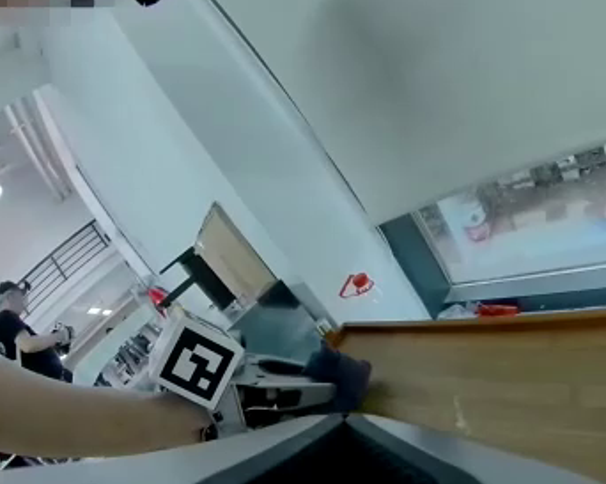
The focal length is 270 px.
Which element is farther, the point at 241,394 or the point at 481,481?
the point at 241,394

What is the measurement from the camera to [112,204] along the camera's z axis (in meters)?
2.084

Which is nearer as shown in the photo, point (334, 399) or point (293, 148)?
point (334, 399)

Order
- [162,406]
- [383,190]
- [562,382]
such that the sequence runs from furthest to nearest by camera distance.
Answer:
1. [383,190]
2. [162,406]
3. [562,382]

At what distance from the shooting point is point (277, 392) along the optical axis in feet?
0.815

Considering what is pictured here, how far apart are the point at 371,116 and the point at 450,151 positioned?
160 mm

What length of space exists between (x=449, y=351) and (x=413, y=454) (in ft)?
0.852

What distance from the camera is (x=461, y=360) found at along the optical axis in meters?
0.241

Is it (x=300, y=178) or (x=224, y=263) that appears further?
(x=224, y=263)

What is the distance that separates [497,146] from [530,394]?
347 mm

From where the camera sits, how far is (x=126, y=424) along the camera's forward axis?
205 mm

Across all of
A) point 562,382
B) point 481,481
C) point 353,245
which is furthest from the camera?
point 353,245

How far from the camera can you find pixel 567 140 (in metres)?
0.250

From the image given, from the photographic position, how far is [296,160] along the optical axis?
1.919ft

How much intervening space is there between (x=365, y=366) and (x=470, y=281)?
0.571 m

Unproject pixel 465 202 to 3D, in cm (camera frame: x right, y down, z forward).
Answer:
(56.2, -15.4, 83.9)

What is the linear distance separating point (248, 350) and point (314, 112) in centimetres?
48.6

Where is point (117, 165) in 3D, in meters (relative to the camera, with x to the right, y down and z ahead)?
(-0.868, -0.373, 1.169)

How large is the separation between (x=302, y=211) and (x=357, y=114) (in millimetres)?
219

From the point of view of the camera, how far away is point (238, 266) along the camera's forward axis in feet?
2.234

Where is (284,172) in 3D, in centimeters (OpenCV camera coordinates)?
(-4.0, -14.3, 56.1)

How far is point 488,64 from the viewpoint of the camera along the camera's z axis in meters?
0.289

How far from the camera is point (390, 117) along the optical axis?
1.459 feet
